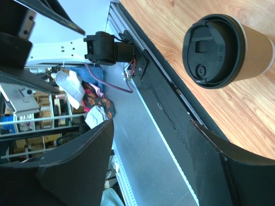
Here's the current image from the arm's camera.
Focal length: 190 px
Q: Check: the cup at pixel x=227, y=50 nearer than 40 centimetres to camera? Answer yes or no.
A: yes
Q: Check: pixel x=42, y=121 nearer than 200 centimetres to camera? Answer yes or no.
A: no
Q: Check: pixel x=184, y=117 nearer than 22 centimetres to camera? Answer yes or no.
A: no
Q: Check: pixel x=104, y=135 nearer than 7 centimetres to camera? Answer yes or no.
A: no
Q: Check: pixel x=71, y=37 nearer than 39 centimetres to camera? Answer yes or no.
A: no
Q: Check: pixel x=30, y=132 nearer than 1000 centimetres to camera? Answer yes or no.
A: yes
